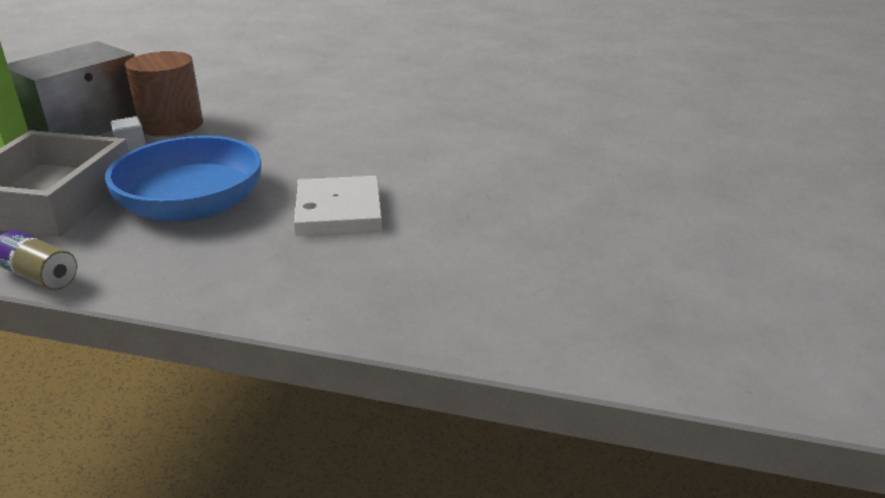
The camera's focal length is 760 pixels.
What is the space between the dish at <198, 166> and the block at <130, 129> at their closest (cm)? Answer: 5.0 cm
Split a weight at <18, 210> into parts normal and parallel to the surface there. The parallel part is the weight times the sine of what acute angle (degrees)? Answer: 90°
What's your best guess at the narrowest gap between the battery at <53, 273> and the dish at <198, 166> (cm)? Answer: 6.2 cm
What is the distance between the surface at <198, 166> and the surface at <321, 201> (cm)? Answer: 13.2 cm
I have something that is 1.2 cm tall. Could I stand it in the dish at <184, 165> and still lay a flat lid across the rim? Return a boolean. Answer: true
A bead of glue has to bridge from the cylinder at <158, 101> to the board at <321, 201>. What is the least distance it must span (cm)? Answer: 17.0 cm
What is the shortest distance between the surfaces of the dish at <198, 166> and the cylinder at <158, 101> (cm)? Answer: 6.9 cm
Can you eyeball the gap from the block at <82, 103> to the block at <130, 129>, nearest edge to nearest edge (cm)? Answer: 3.2 cm
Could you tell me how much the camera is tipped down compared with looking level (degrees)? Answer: 32°
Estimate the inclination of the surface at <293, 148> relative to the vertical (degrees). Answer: 90°
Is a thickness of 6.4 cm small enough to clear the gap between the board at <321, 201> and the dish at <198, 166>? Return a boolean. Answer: false
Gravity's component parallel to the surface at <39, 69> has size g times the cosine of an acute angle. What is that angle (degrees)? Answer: 90°
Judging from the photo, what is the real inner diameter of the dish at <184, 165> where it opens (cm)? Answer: 10.6 cm
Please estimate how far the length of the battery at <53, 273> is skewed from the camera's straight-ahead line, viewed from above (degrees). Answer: 60°
